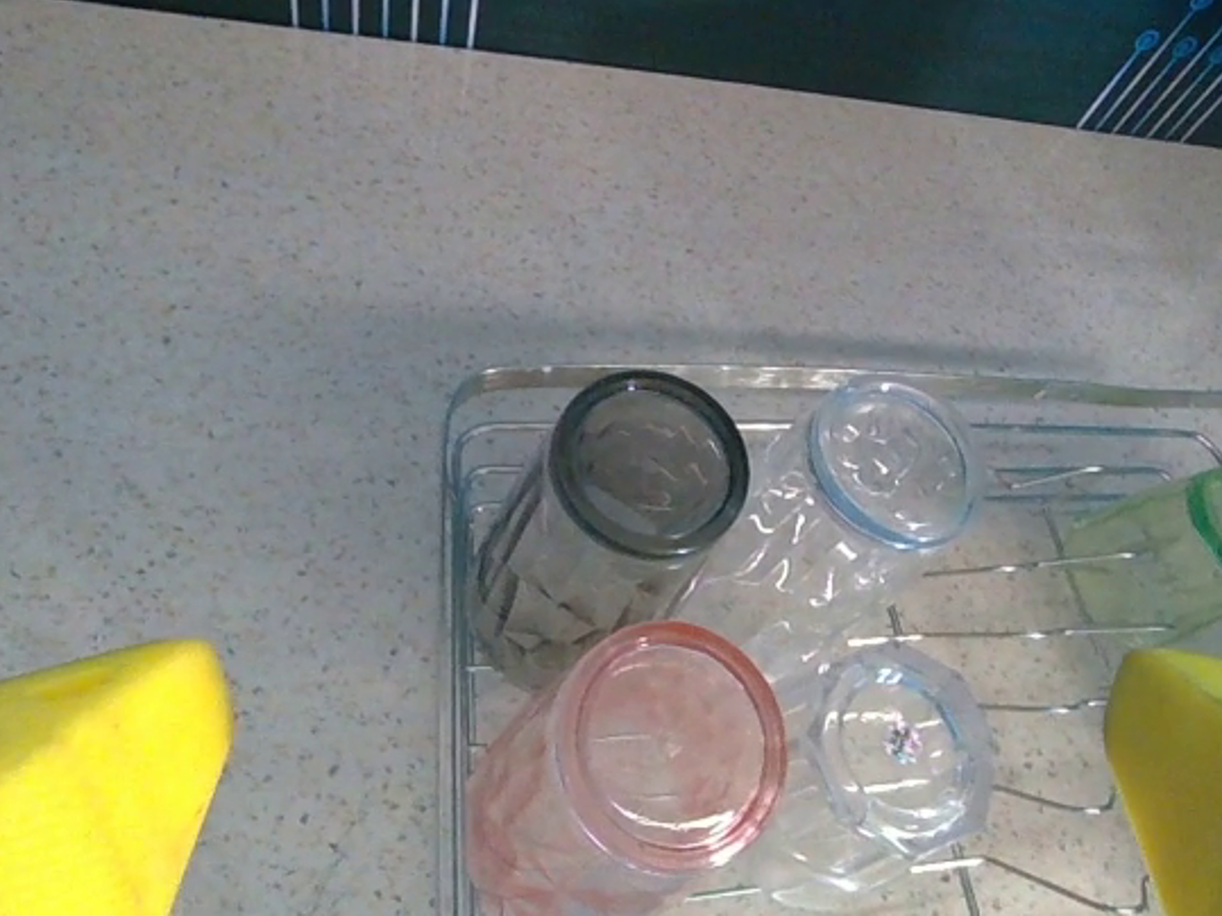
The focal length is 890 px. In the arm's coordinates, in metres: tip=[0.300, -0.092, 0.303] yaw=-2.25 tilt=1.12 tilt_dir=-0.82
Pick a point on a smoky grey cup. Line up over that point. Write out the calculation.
Smoky grey cup: at (647, 463)
Going straight down, the gripper lands at: (438, 913)
Offset right in the image ≈ 0.032 m
Offset up in the image ≈ 0.105 m
Image right, in the arm's axes = (cos(yaw), sin(yaw)) = (cos(-2.25), sin(-2.25)) = (-0.628, -0.778)
Image up, in the arm's axes = (-sin(yaw), cos(yaw)) = (0.778, -0.628)
Move = offset right × image right + offset up × image up = 0.032 × (-0.628, -0.778) + 0.105 × (0.778, -0.628) = (0.062, -0.091) m
New position = tip + move = (0.300, -0.092) + (0.062, -0.091) = (0.362, -0.183) m
Length of the move = √(0.062² + (-0.091)²) = 0.110 m
Lined up to begin with (within 0.02 m)? 0.110 ≥ 0.02, so no
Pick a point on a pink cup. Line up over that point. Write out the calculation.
Pink cup: at (663, 735)
Going straight down, the gripper lands at: (438, 913)
Offset right in the image ≈ 0.039 m
Offset up in the image ≈ 0.029 m
Image right, in the arm's axes = (cos(yaw), sin(yaw)) = (cos(-2.25), sin(-2.25)) = (-0.628, -0.778)
Image up, in the arm's axes = (-sin(yaw), cos(yaw)) = (0.778, -0.628)
Move = offset right × image right + offset up × image up = 0.039 × (-0.628, -0.778) + 0.029 × (0.778, -0.628) = (-0.002, -0.049) m
New position = tip + move = (0.300, -0.092) + (-0.002, -0.049) = (0.298, -0.141) m
Length of the move = √((-0.002)² + (-0.049)²) = 0.049 m
Lined up to begin with (within 0.02 m)? 0.049 ≥ 0.02, so no
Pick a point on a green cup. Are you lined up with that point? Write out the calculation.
Green cup: at (1218, 531)
Going straight down, the gripper lands at: (438, 913)
Offset right in the image ≈ 0.305 m
Offset up in the image ≈ 0.145 m
Image right, in the arm's axes = (cos(yaw), sin(yaw)) = (cos(-2.25), sin(-2.25)) = (-0.628, -0.778)
Image up, in the arm's axes = (-sin(yaw), cos(yaw)) = (0.778, -0.628)
Move = offset right × image right + offset up × image up = 0.305 × (-0.628, -0.778) + 0.145 × (0.778, -0.628) = (-0.079, -0.328) m
New position = tip + move = (0.300, -0.092) + (-0.079, -0.328) = (0.221, -0.420) m
Length of the move = √((-0.079)² + (-0.328)²) = 0.337 m
Lined up (within 0.02 m)? 0.337 ≥ 0.02, so no
